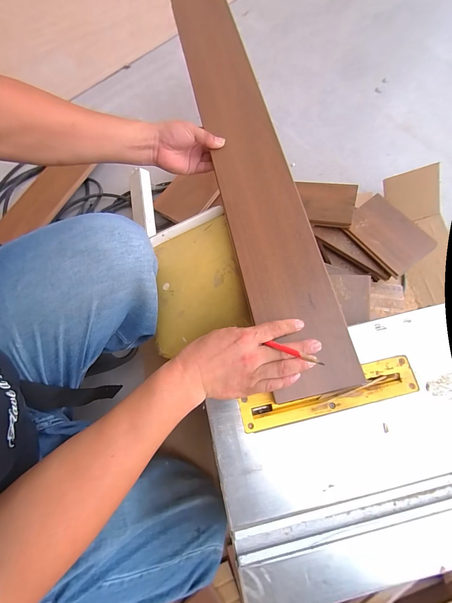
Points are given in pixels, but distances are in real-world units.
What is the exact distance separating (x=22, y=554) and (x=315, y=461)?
1.006 feet

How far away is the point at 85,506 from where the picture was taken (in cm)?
25.3

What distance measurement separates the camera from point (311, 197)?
72.0cm

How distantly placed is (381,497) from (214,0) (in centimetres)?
100.1

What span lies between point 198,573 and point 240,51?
0.956 metres

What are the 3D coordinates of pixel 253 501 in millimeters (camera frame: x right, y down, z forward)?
(33, 246, 346)

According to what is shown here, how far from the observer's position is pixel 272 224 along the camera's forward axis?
44.7 cm

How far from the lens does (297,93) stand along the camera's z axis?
955mm

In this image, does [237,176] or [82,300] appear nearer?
[82,300]

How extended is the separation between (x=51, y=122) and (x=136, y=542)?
23.42 inches

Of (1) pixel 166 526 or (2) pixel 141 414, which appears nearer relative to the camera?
(2) pixel 141 414

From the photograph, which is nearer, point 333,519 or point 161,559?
point 333,519

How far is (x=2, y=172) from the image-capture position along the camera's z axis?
0.899 metres

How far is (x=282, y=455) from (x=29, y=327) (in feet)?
1.155

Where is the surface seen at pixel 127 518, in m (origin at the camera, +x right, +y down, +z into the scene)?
(-0.137, 0.300, 0.389)

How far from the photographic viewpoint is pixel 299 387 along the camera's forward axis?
368 mm

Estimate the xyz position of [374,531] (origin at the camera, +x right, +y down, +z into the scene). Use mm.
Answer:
(177, 275, 336)

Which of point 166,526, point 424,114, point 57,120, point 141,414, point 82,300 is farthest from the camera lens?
point 424,114

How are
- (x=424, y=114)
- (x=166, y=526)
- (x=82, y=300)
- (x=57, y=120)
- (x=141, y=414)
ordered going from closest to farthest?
1. (x=141, y=414)
2. (x=82, y=300)
3. (x=57, y=120)
4. (x=166, y=526)
5. (x=424, y=114)

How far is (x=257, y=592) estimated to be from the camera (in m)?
0.318

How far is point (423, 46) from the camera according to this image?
1.029 m

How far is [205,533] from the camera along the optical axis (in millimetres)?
466

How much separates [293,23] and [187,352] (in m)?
1.356
